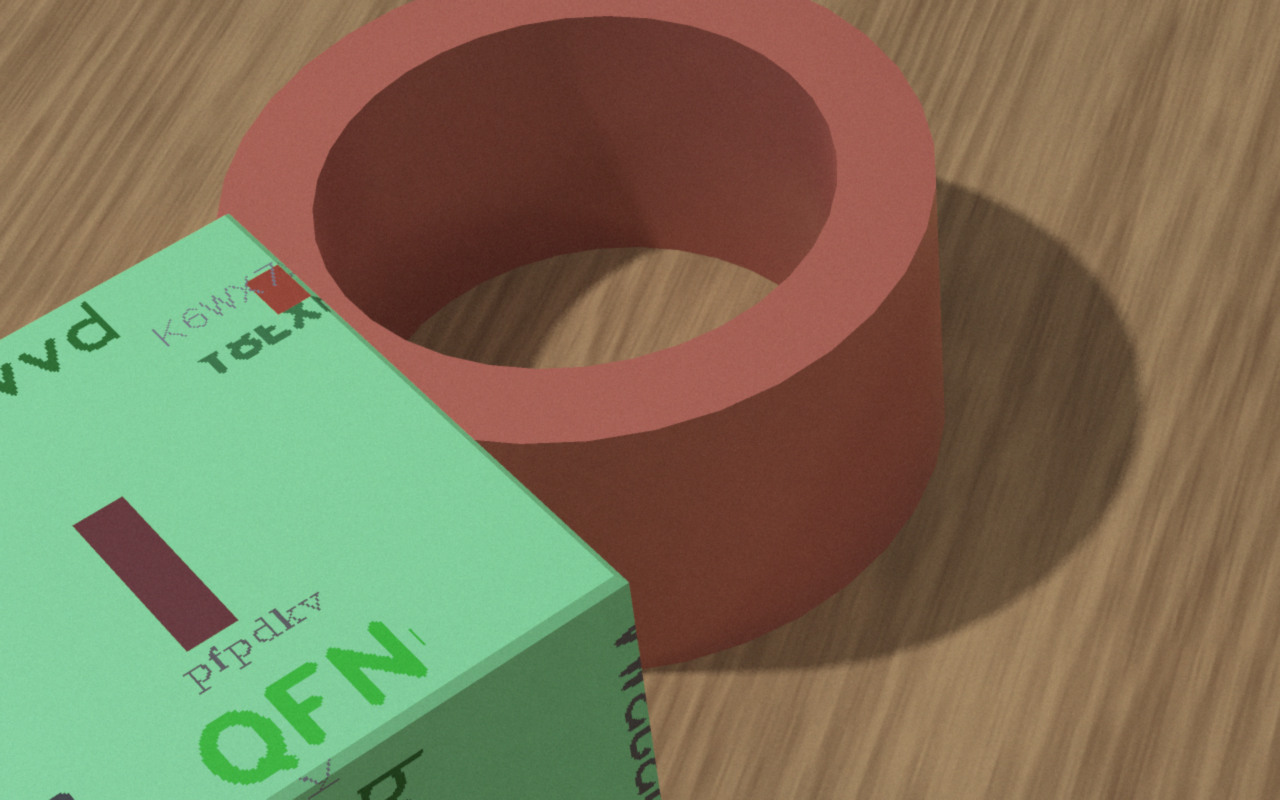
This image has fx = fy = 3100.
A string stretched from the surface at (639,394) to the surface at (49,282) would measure 14.1 centimeters.
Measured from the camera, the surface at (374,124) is 46.7 centimeters away.
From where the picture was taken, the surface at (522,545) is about 25.4 centimeters away.
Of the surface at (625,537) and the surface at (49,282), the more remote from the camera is the surface at (49,282).
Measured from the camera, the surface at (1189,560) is 44.8 centimeters away.
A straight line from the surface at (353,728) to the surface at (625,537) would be 18.3 centimeters long.
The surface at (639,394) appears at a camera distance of 41.5 centimeters.
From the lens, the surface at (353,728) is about 24.2 centimeters away.
